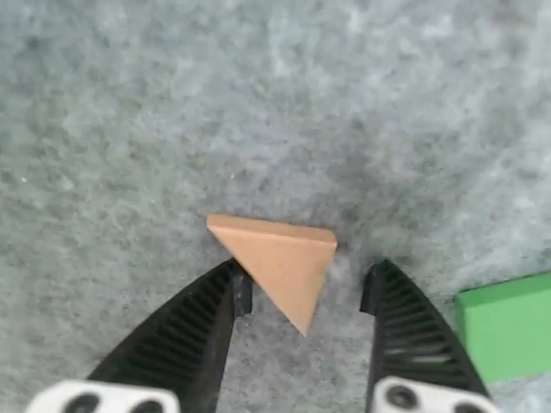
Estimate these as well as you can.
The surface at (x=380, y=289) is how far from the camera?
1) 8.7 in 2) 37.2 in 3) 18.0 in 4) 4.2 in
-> 4
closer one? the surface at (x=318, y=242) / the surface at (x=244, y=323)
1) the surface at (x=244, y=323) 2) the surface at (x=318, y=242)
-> 2
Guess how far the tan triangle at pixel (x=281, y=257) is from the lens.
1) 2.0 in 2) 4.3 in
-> 2
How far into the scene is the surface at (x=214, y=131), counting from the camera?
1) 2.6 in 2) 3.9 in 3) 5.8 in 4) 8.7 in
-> 2
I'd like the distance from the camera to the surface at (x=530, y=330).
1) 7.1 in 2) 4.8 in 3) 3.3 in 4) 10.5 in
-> 2
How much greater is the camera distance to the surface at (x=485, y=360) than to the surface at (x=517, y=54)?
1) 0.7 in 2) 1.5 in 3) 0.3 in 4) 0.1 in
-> 2
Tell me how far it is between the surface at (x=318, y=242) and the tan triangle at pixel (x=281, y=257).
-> 0.5 in
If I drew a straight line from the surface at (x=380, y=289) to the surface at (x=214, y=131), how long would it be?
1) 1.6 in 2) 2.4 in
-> 2
